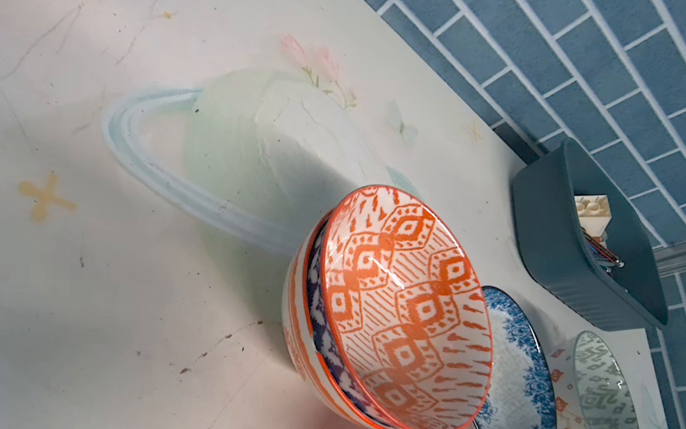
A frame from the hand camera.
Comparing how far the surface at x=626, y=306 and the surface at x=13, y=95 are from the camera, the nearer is the surface at x=13, y=95.
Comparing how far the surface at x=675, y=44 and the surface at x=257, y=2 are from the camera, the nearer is the surface at x=257, y=2.
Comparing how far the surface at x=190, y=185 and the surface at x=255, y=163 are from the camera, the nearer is the surface at x=190, y=185.
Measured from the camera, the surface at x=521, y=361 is 338 millimetres away.
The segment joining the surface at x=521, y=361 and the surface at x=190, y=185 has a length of 272 millimetres.
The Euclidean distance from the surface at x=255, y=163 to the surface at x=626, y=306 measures 487 millimetres.
